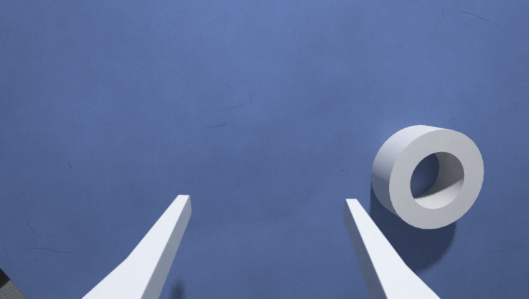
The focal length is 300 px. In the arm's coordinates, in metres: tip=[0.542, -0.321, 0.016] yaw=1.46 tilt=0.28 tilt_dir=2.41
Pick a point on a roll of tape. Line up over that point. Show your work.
Roll of tape: pixel (448, 185)
Going straight down, the gripper lands at: (257, 182)
Error right in the picture ≈ 0.110 m
Error up in the picture ≈ -0.002 m
Picture right, in the arm's axes = (cos(yaw), sin(yaw)) = (cos(1.46), sin(1.46)) = (0.111, 0.994)
Picture up, in the arm's axes = (-sin(yaw), cos(yaw)) = (-0.994, 0.111)
Move = error right · picture right + error up · picture up = 0.110 · (0.111, 0.994) + (-0.002) · (-0.994, 0.111) = (0.014, 0.109) m
Goal = tip + move = (0.542, -0.321) + (0.014, 0.109) = (0.556, -0.212) m
Length of the move = √(0.014² + 0.109²) = 0.110 m
Lined up to begin with (within 0.02 m)? 0.110 ≥ 0.02, so no
